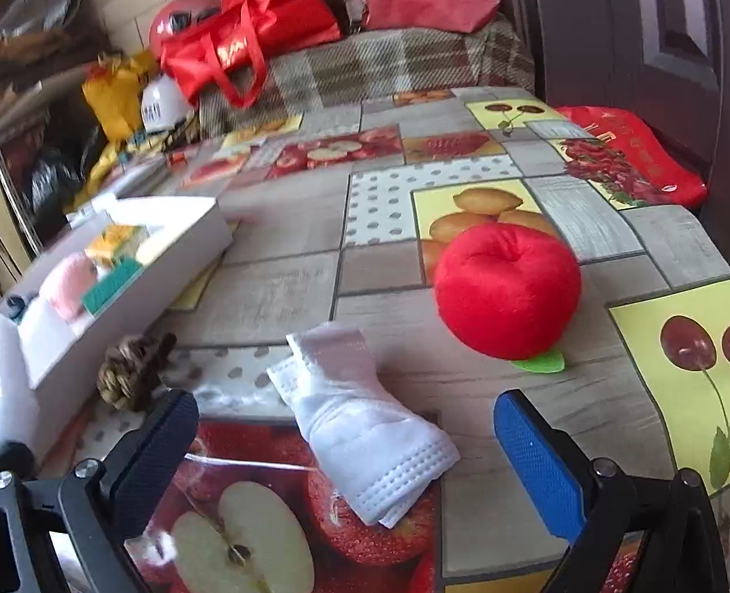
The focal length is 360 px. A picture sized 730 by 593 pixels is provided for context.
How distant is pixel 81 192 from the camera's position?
825 mm

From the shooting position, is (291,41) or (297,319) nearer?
(297,319)

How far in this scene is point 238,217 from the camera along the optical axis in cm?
32.9

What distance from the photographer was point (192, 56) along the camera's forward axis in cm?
58.8

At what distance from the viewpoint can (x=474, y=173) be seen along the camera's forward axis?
0.300 meters

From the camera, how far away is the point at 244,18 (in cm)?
52.5

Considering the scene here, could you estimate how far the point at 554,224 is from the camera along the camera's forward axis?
0.740 ft

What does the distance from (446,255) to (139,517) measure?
0.160m

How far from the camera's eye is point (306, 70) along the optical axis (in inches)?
24.59

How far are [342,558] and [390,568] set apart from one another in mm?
18

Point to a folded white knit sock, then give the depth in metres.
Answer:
[367, 435], 0.113 metres

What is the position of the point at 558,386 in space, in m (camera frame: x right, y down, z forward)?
(0.088, 0.041, 0.142)

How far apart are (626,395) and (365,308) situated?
0.492 ft

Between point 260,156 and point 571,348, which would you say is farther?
point 260,156

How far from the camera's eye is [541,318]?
5.38 inches

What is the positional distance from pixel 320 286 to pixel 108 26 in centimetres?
134.1

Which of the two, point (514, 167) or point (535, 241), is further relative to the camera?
point (514, 167)

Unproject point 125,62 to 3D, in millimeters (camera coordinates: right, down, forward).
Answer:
(-705, -702, 711)
